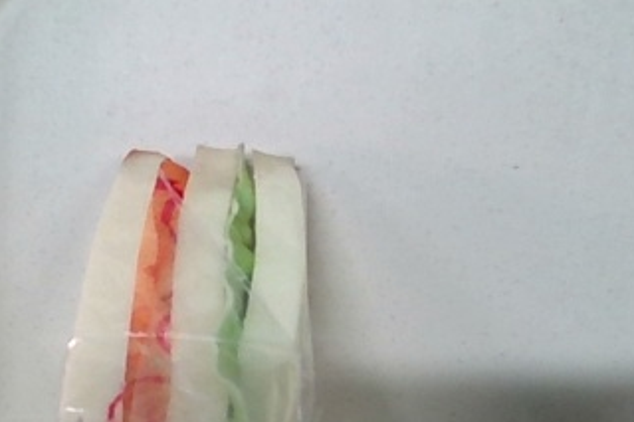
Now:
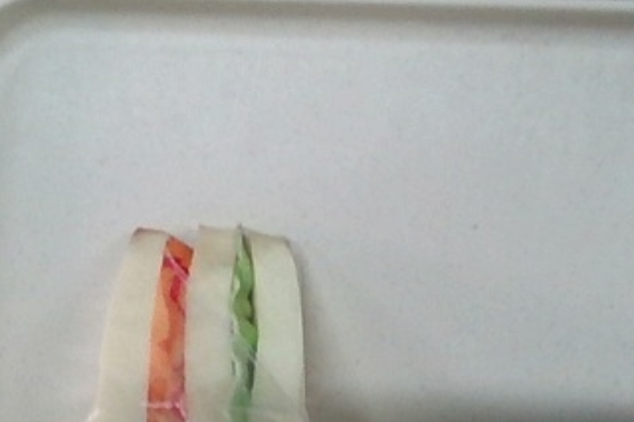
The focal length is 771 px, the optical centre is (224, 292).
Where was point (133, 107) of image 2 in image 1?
[142, 53]
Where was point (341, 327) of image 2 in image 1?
[373, 281]
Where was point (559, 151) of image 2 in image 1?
[607, 80]
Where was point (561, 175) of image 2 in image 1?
[610, 106]
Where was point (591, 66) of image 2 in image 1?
out of view
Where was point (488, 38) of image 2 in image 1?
out of view
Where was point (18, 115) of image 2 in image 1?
[20, 67]
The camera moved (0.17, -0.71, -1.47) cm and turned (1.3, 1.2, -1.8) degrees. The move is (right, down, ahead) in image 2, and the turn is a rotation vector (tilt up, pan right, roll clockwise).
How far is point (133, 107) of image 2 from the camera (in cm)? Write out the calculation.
Same point in image 1: (142, 53)
Lens distortion: small
Corrected for the turn = (142, 53) rotated by (-1.3, -1.2, 1.8) degrees = (133, 69)
Disparity in y = 69 − 107 = -38 px
Pixels from centre = 69 − 292 = -223 px
Depth = (focal length × move down − pixels from centre × move ahead) / disparity = (771 × (-0.71) − (-223) × (-1.47)) / (-38) = (-547.41 − 327.81) / (-38) = -875.22 / (-38) = 23.0 cm
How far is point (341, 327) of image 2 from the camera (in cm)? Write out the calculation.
Same point in image 1: (373, 281)
Lens distortion: small
Corrected for the turn = (373, 281) rotated by (-1.3, -1.2, 1.8) degrees = (356, 303)
Disparity in y = 303 − 327 = -24 px
Pixels from centre = 303 − 292 = 11 px
Depth = (focal length × move down − pixels from centre × move ahead) / disparity = (771 × (-0.71) − 11 × (-1.47)) / (-24) = (-547.41 − (-16.17)) / (-24) = -531.24 / (-24) = 22.1 cm
